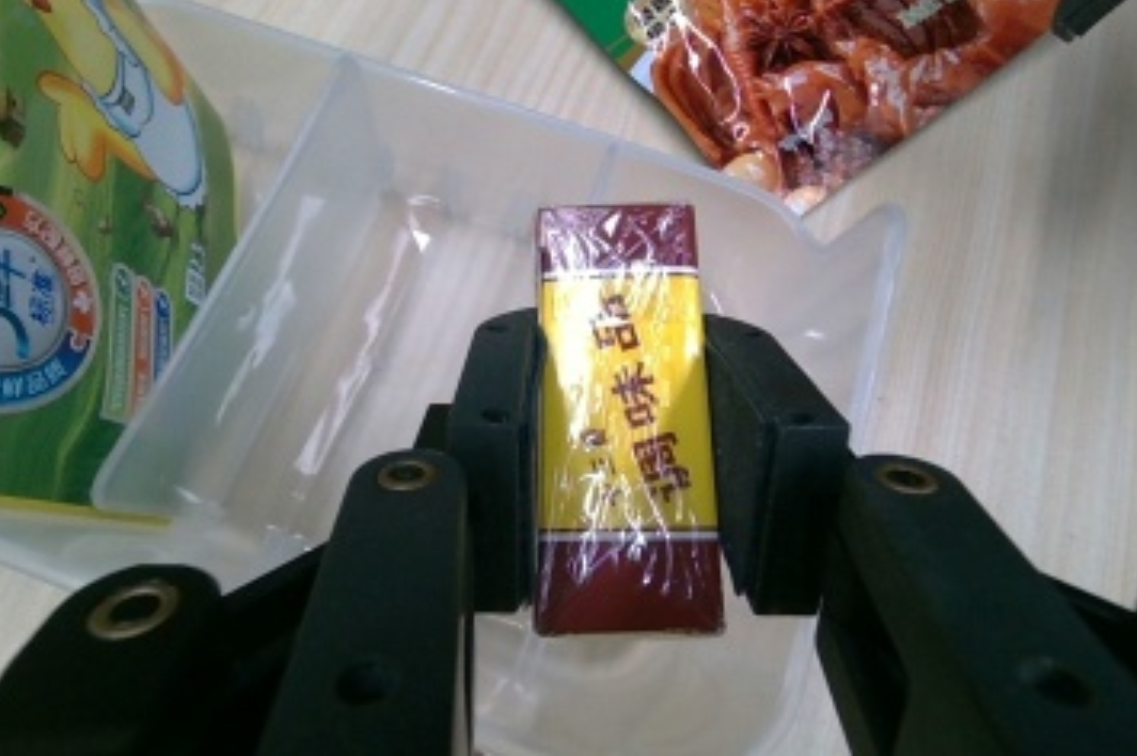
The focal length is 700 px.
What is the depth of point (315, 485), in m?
0.21
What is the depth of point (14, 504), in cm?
13.4
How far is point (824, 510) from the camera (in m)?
0.08
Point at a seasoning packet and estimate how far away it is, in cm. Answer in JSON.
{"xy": [62, 193], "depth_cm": 14.4}
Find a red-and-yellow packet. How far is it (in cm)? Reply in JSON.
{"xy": [629, 546], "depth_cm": 9.7}
